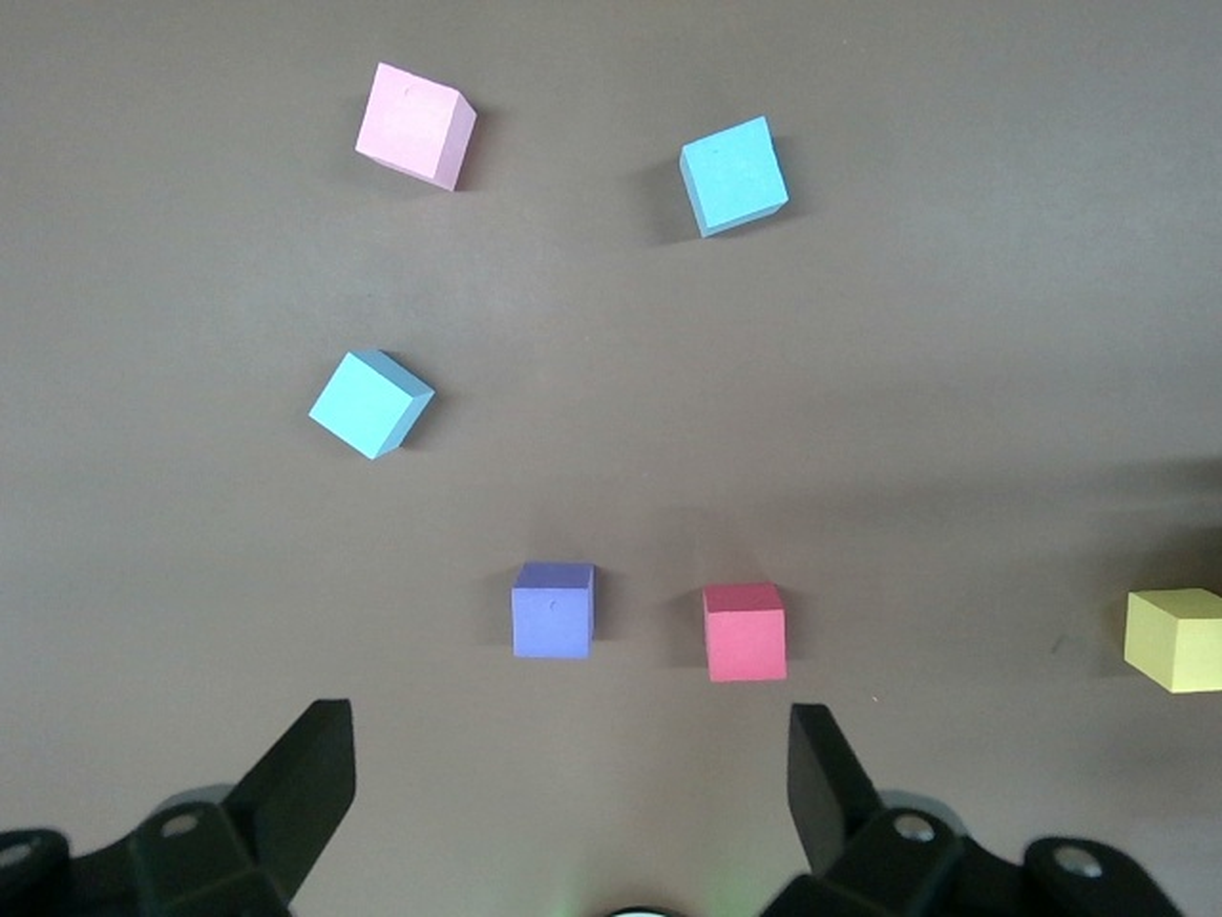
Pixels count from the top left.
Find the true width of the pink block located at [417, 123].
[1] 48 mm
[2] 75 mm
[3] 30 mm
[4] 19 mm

2

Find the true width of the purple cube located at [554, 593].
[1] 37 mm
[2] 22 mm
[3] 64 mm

3

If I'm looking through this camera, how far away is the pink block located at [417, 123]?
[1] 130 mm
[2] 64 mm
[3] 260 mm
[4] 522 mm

4

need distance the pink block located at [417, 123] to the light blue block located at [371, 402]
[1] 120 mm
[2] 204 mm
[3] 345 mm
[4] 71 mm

2

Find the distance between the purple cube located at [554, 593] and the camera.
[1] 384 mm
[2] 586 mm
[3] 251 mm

2

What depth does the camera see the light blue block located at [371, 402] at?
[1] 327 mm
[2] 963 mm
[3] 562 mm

3

